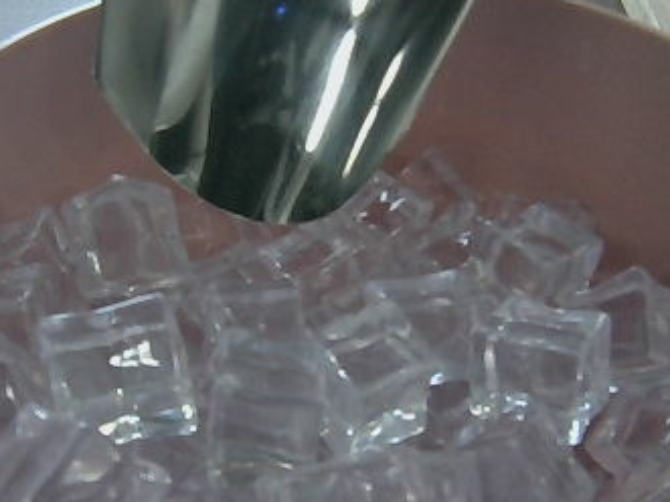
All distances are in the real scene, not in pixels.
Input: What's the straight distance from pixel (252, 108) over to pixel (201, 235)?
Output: Measured in 3D, the distance from pixel (252, 108) to pixel (201, 235) is 6.1 centimetres.
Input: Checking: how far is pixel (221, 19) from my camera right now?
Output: The depth at pixel (221, 19) is 18.9 centimetres.
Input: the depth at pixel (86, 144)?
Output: The camera is separated from pixel (86, 144) by 24.7 centimetres.
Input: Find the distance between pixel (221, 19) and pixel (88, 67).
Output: The distance from pixel (221, 19) to pixel (88, 67) is 6.7 centimetres.
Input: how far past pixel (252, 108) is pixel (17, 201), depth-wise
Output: The offset in depth of pixel (17, 201) relative to pixel (252, 108) is 3.5 centimetres.
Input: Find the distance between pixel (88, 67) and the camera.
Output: Judging by eye, pixel (88, 67) is 24.2 centimetres from the camera.
